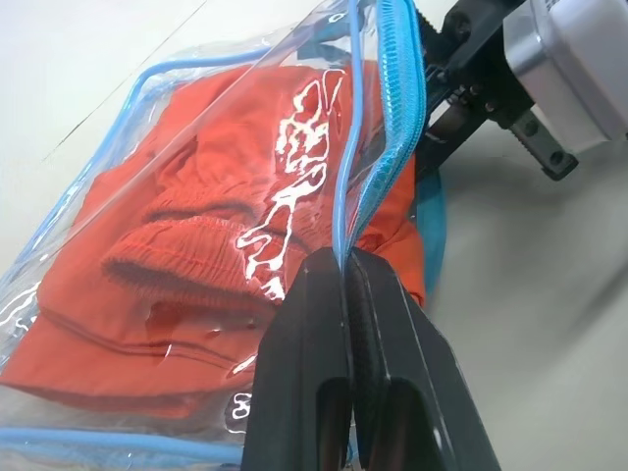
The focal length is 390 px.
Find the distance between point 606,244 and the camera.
176 mm
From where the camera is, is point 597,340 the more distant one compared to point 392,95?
Yes
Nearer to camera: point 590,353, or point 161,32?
Point 590,353
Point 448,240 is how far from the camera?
190 mm
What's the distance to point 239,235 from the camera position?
135 mm
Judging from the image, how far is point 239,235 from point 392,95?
69 mm
